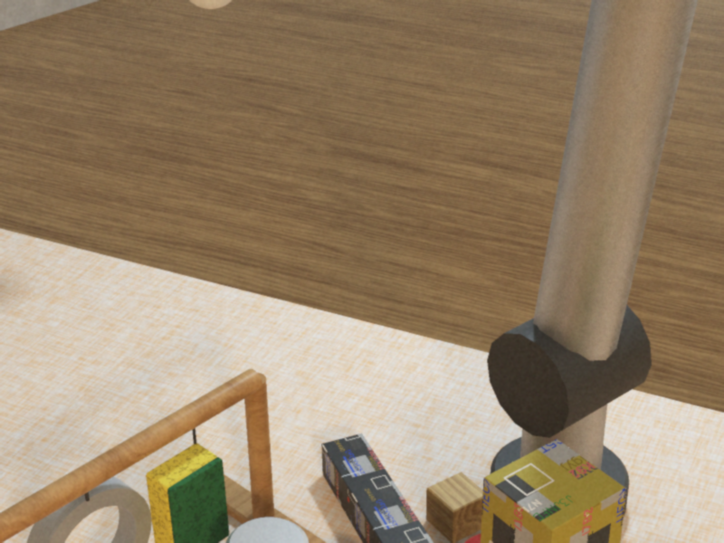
What's the depth to the sponge located at column 188, row 498? Tell me briefly.
Estimated at 108.3 cm.
How much extra depth does the cube located at column 454, row 507 have over the surface at column 587, row 35? Tell me briefly.
21.0 cm, approximately.
The surface at column 537, row 107 or the surface at column 577, row 206, which one's closer? Tell me briefly.
the surface at column 577, row 206
Camera-to-surface at column 432, row 280 range? Tell me briefly.
Maybe 297.7 cm.
Tell me how far into the scene the surface at column 548, row 523 sits, measured from the camera. Answer in a sentence.
The surface at column 548, row 523 sits about 91.6 cm away.
